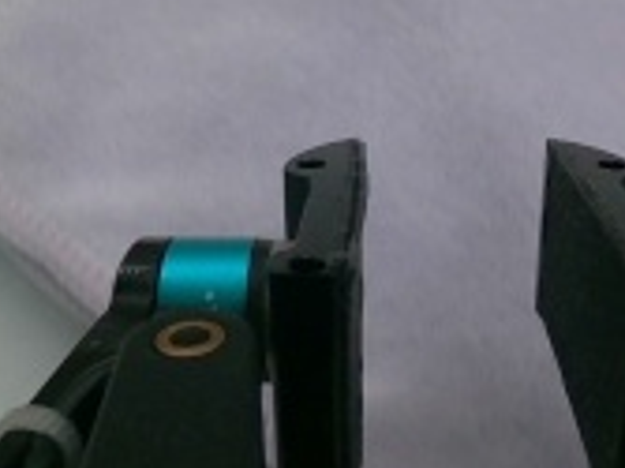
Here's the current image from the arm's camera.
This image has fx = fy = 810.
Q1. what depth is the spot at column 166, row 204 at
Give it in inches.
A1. ~5.2 inches

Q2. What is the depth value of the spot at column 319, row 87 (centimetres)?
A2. ~15.5 centimetres

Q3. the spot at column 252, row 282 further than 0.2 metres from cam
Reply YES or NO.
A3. NO

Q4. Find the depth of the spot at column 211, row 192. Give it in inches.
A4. ~5.3 inches

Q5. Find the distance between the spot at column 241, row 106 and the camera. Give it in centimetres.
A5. ~15.0 centimetres

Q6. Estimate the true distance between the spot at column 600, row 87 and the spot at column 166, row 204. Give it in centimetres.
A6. ~8.8 centimetres

